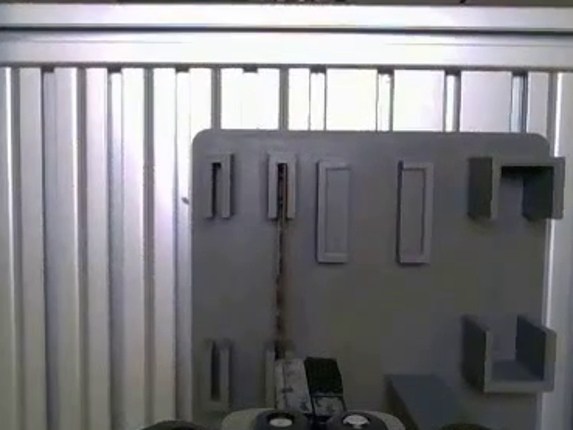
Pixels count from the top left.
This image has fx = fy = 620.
Q1. Depth to point (151, 384), please. In m, please. No need to be exact. Number only.
A1. 0.37

Q2. Depth to the grey tray at (381, 291), please. In m, please. No need to be exact. Number only.
A2. 0.36

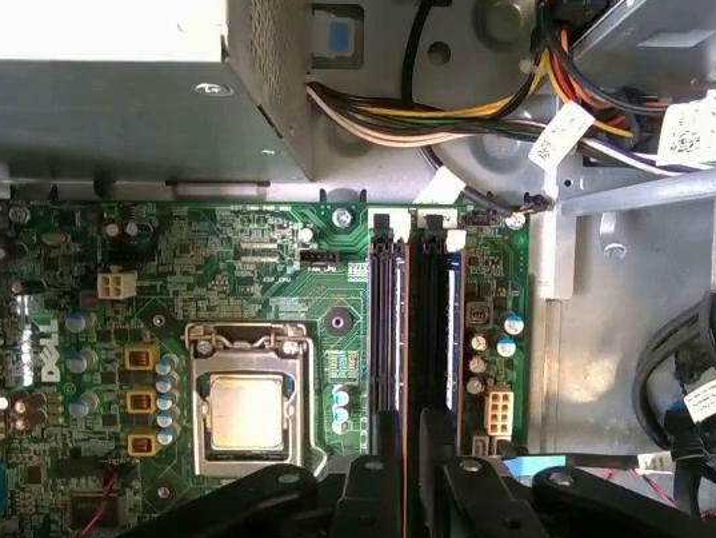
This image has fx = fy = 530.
Q3. Depth to the silver chip at (247, 410), please. In m, please. No need to be exact. Number only.
A3. 0.22

Q4. Depth to the power supply box at (78, 99), please. In m, please. No need to be exact. Number only.
A4. 0.10

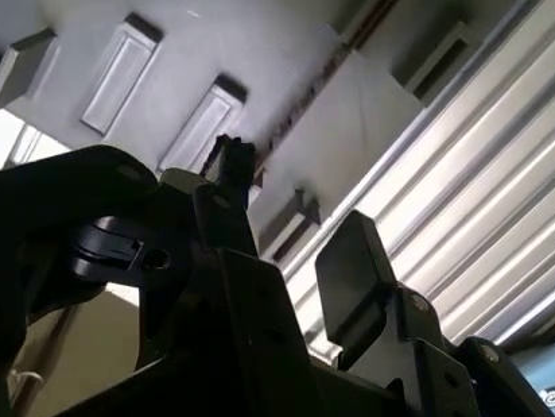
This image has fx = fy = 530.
Q5. Depth to point (464, 355), please. In m, please. No need to be exact. Number only.
A5. 0.11

Q6. Depth to point (298, 239), please. In m, please. No need to be exact. Number only.
A6. 0.27

